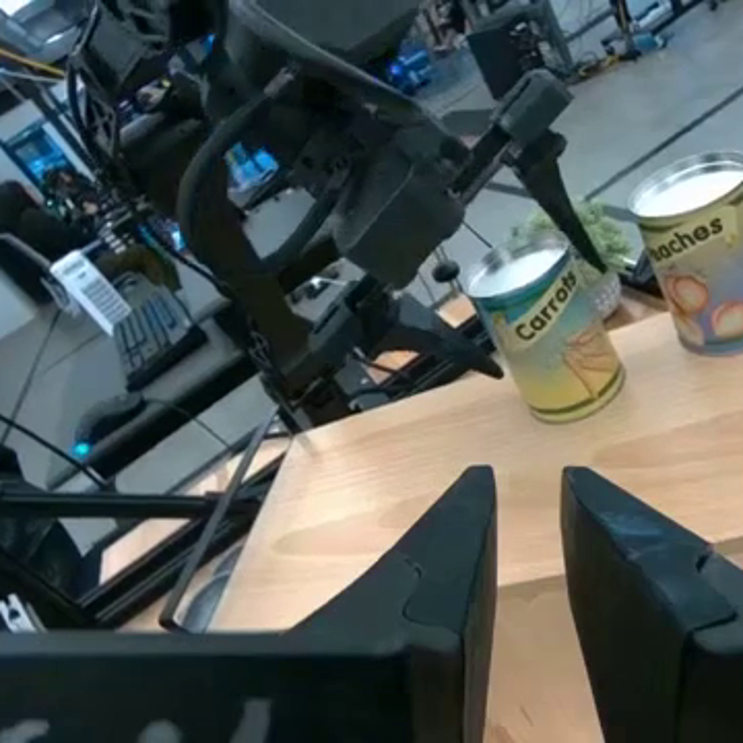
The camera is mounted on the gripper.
[request] which way to nudge the arm for the can seen at (694, 205), left or right
[reply] right
[request] Suppose you drive the end effector forward by 20 inches. Would you still come up short of the can seen at (694, 205)?
[reply] Nope.
[request] My camera shows the can seen at (694, 205); should I move up or down in this frame to point straight at it?
[reply] up
